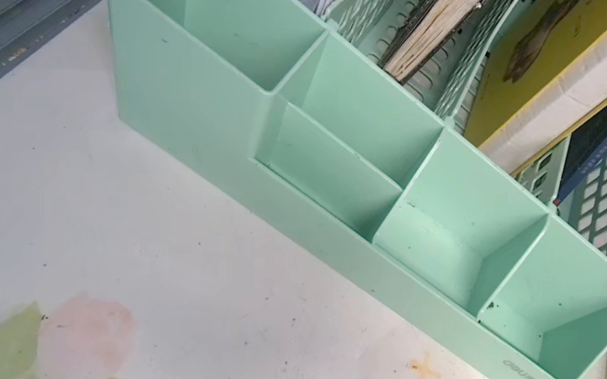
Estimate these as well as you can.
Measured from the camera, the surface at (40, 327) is 23 cm away.
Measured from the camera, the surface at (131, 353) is 23 cm away.
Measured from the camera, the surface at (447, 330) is 27 cm away.
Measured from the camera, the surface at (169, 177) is 29 cm away.
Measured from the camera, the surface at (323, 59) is 27 cm away.
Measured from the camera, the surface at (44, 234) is 25 cm away.
